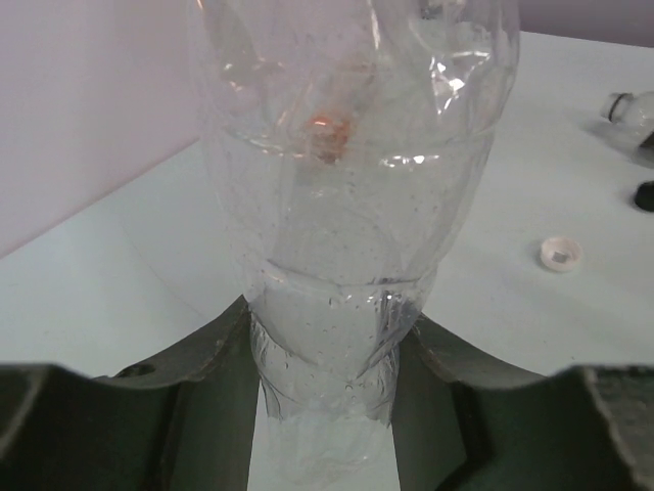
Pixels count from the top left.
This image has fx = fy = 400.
Width-wise, the small white cap near x=562, y=253 comes in at 0.033 m.
The small white cap near x=562, y=253 is at a depth of 0.344 m.
